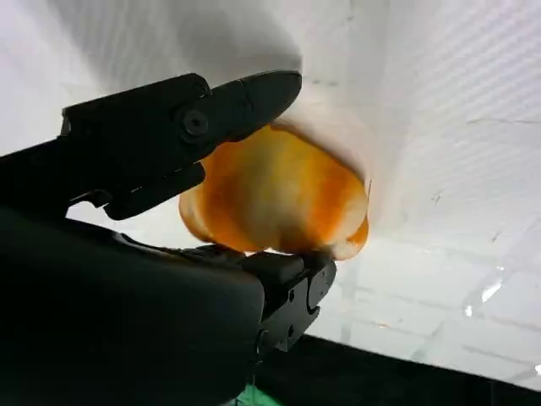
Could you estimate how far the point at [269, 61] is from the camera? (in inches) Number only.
5.2
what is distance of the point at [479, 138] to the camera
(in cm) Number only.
12.9
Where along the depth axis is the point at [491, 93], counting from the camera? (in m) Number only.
0.114
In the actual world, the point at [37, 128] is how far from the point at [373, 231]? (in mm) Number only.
239
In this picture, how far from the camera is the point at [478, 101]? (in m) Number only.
0.117
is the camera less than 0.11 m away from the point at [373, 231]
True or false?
false
